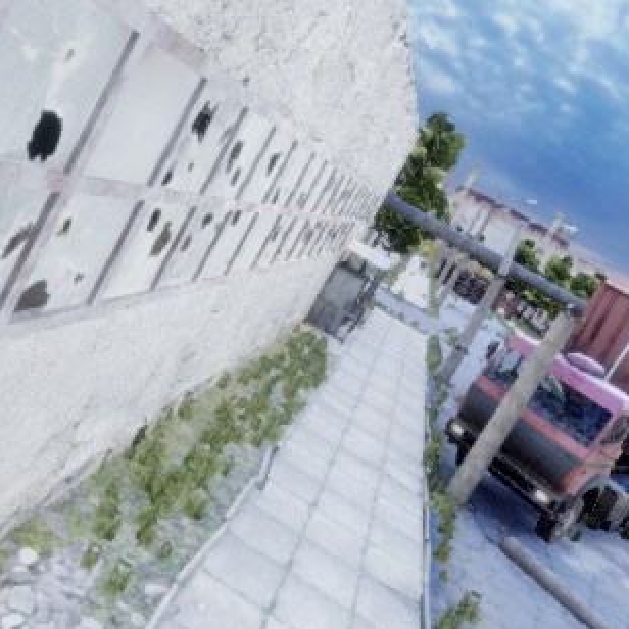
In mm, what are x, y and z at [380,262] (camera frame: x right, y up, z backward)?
(2283, 1873, -22239)

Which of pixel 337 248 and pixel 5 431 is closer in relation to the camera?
pixel 5 431

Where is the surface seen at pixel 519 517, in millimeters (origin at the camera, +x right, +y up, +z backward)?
(4834, -4674, -15880)

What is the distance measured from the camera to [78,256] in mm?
16248

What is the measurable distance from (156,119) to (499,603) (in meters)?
40.8

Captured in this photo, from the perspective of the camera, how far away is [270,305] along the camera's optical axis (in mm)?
14506

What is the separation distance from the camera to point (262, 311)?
13965 millimetres

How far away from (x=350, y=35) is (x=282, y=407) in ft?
24.1

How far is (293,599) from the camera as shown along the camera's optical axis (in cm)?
862

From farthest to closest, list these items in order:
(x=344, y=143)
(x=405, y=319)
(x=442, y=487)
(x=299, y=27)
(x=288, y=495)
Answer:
(x=405, y=319) > (x=442, y=487) > (x=344, y=143) > (x=288, y=495) > (x=299, y=27)

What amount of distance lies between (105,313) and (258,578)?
4.29 m

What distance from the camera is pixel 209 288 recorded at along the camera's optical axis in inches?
356

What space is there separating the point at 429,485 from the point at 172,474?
23.1 ft

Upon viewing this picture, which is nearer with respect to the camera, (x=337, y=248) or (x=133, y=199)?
(x=133, y=199)

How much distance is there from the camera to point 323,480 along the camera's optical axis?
12177 millimetres

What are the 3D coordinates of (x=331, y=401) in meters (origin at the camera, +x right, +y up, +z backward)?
(0.44, -2.04, -16.38)

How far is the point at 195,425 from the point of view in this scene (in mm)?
11503

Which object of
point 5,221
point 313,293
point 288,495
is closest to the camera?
point 288,495

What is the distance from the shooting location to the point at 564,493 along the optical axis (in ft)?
44.9

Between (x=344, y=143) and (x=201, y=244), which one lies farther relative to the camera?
(x=201, y=244)

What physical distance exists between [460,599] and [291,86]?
8.33 meters

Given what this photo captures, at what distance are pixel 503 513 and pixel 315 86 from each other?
37.1 feet

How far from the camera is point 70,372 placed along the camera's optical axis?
6182 millimetres
